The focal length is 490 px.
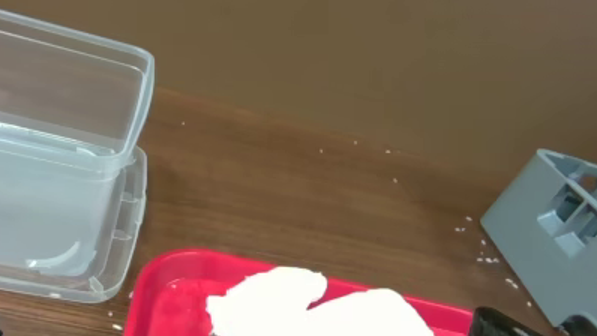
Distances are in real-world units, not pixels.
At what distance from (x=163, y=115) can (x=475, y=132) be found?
423 millimetres

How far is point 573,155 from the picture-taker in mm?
743

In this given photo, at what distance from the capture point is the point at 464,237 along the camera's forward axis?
551mm

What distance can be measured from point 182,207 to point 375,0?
0.343 metres

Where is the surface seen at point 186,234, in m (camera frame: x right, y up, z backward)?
(-0.090, -0.053, -0.382)

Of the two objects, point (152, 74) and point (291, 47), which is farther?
point (291, 47)

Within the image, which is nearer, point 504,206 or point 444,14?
point 504,206

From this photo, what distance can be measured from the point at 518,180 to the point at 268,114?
295 millimetres

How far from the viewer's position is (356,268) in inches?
16.94

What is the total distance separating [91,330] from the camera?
27.6 cm

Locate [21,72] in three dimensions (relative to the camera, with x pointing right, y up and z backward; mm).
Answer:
(-235, 81, -384)

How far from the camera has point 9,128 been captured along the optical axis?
1.298ft

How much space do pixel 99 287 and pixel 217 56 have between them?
13.99 inches

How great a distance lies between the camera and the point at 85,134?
1.387ft

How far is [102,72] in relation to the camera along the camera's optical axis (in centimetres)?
39.3

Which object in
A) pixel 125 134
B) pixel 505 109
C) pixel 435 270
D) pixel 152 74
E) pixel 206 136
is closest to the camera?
pixel 152 74

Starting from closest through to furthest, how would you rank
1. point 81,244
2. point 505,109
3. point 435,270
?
point 81,244
point 435,270
point 505,109

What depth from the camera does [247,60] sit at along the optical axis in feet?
1.940

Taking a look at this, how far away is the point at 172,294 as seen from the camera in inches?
12.65

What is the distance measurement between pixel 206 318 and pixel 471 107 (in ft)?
1.624

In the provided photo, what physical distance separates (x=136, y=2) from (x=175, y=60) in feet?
0.263

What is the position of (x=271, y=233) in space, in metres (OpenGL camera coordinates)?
(-0.024, -0.057, -0.428)

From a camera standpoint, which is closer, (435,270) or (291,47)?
(435,270)
